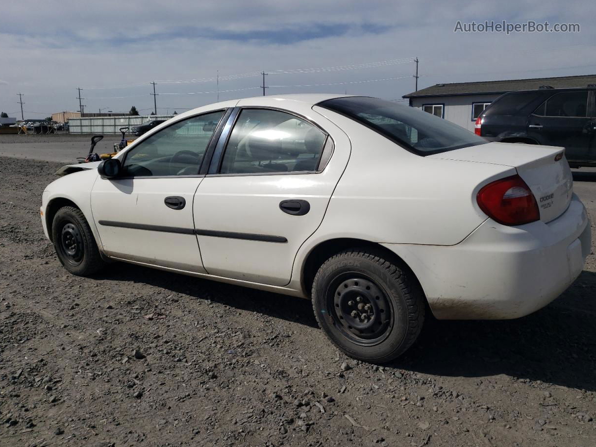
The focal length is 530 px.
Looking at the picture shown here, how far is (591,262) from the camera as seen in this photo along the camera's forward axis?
15.6ft

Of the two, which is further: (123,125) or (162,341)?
(123,125)

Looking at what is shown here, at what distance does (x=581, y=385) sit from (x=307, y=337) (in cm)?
161

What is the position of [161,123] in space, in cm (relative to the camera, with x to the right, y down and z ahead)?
(-109, -81, 424)

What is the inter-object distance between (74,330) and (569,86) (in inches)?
1233

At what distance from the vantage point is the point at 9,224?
694cm

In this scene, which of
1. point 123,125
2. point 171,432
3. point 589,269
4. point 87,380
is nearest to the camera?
point 171,432

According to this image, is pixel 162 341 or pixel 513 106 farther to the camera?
pixel 513 106

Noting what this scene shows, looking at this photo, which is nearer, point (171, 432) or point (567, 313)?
point (171, 432)

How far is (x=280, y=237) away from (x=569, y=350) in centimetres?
185

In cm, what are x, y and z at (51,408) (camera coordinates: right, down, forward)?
(-125, 94, 267)

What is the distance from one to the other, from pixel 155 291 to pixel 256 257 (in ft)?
4.55

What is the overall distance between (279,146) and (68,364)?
1853mm

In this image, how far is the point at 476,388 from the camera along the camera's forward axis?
9.16 feet

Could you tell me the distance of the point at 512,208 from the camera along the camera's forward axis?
262 cm

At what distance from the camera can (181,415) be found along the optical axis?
2605 millimetres

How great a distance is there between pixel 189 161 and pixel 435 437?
2506 mm

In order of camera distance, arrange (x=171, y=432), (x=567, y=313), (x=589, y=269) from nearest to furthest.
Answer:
1. (x=171, y=432)
2. (x=567, y=313)
3. (x=589, y=269)

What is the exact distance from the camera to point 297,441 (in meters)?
2.39

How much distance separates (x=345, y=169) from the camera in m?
3.06

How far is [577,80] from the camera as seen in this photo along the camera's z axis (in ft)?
97.7

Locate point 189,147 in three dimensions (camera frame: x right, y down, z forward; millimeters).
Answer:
(-810, -571, 3950)

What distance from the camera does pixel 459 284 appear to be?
2.69m
